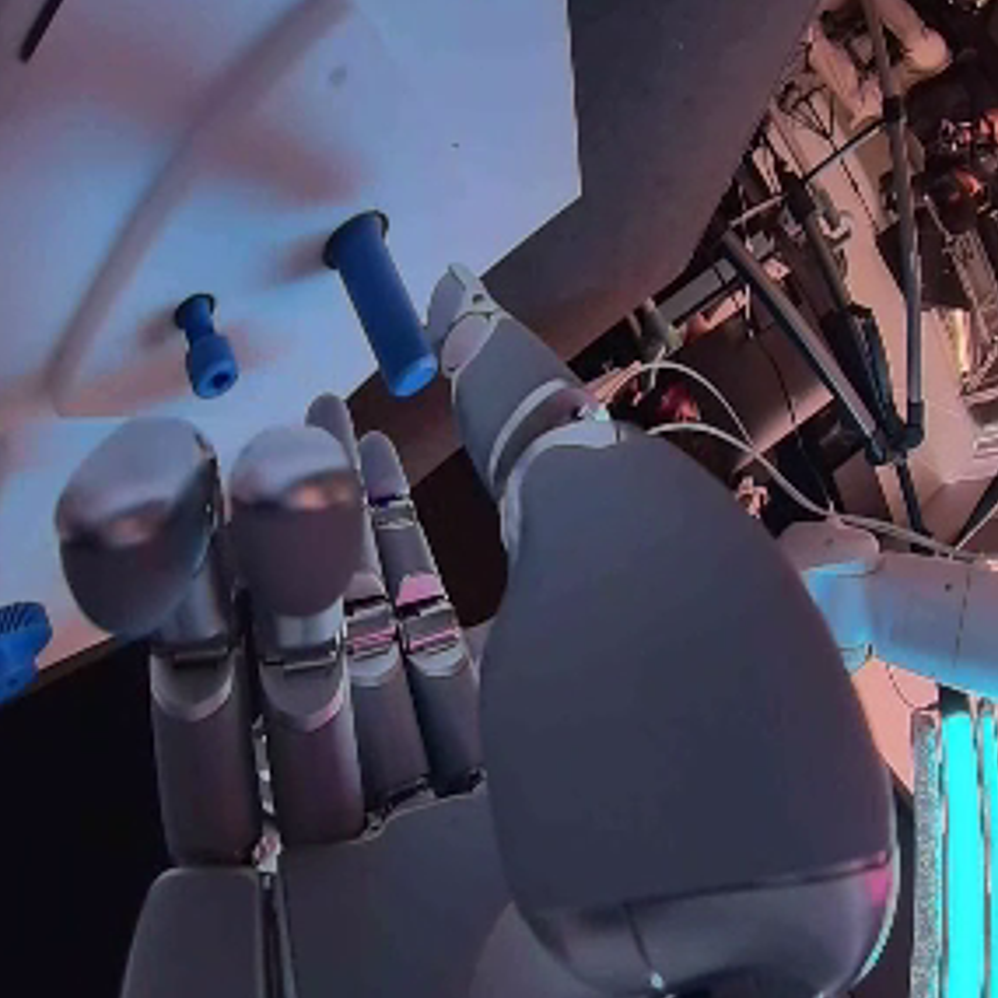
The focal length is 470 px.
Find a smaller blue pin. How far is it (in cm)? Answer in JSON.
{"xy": [355, 250], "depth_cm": 12.4}
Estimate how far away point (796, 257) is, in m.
0.639
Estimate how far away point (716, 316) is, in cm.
136.0
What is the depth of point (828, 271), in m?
0.529
